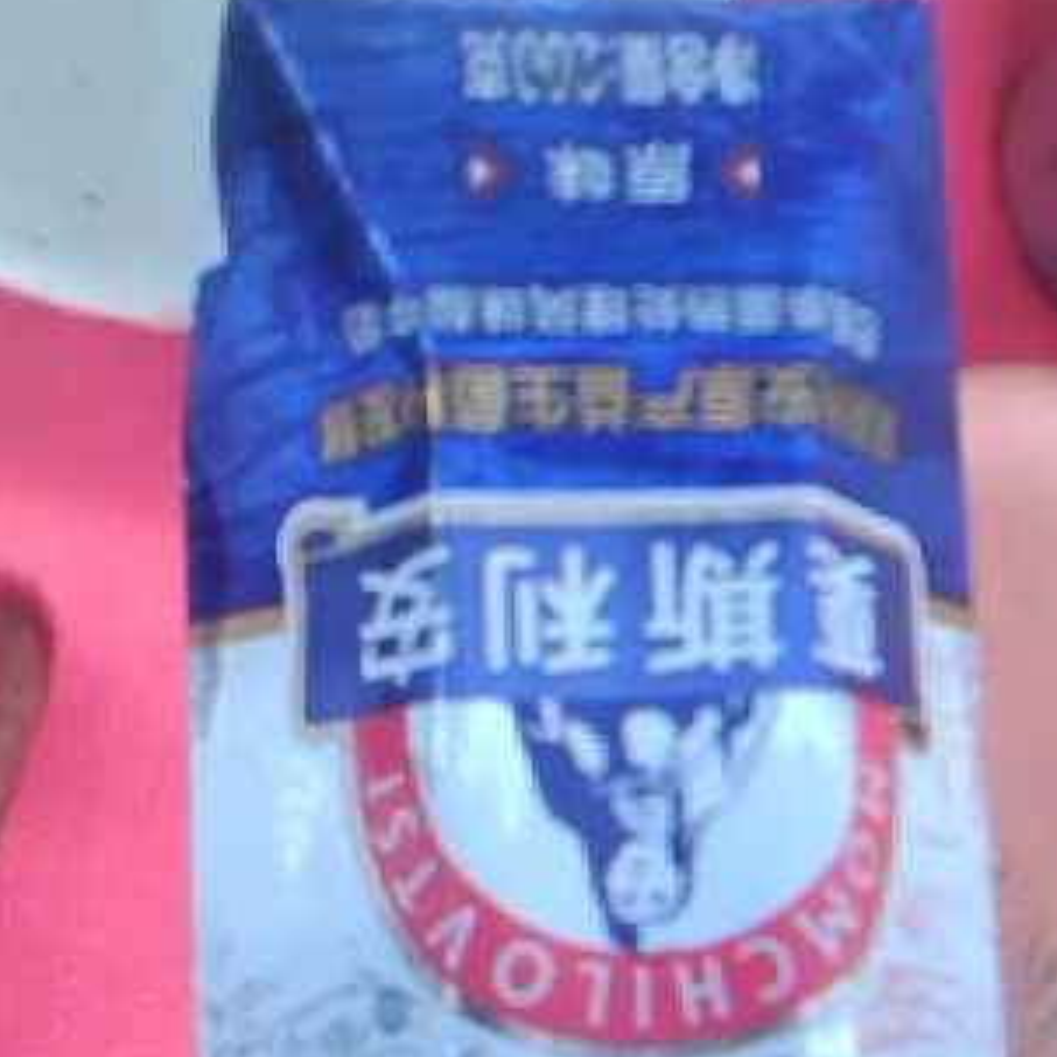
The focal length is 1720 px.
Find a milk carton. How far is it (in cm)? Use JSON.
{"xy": [596, 936], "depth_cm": 9.2}
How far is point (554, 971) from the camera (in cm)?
9.1
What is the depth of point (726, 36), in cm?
10.1
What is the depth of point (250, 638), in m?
0.100
